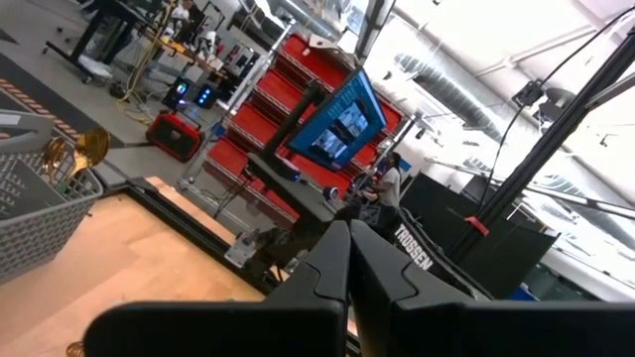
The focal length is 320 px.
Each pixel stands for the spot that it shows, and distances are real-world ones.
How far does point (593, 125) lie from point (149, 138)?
449.9cm

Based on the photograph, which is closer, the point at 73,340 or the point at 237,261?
the point at 73,340

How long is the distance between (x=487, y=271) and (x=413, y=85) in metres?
2.386

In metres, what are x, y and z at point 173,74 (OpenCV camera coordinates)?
(-2.174, -1.581, 4.732)

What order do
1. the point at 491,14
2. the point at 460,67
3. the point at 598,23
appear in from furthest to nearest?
the point at 460,67 > the point at 491,14 > the point at 598,23

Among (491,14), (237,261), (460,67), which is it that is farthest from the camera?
(460,67)

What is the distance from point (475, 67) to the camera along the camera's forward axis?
389.3 centimetres

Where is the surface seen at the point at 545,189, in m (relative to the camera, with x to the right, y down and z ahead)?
(2.719, 0.099, 3.852)

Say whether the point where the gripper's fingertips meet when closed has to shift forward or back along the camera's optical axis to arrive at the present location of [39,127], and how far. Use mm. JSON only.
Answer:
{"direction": "forward", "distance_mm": 296}

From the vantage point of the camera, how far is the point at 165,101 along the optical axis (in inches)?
177.43

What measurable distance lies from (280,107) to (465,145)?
10.272 feet

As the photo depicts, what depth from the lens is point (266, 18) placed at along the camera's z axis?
15.469 ft

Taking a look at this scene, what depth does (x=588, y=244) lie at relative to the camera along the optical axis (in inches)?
167.21

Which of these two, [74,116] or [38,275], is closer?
[38,275]

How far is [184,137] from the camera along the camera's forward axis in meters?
3.317

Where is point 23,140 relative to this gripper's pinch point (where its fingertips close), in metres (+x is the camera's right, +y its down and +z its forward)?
(-0.375, -0.070, 0.282)

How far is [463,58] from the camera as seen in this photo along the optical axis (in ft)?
12.744

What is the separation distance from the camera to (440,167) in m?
4.715

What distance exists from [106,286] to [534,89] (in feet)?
12.782

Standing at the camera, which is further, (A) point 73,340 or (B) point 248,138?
(B) point 248,138

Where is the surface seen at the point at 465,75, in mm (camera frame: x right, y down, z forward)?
(1773, -1289, 3893)

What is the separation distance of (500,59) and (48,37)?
4990 mm

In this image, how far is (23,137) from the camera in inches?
15.35

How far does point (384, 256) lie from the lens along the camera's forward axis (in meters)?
0.077

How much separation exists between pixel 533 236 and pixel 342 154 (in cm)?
225.3

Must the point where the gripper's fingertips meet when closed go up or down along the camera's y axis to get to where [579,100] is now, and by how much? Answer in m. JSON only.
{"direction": "up", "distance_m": 0.199}

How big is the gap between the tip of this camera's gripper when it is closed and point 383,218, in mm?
517
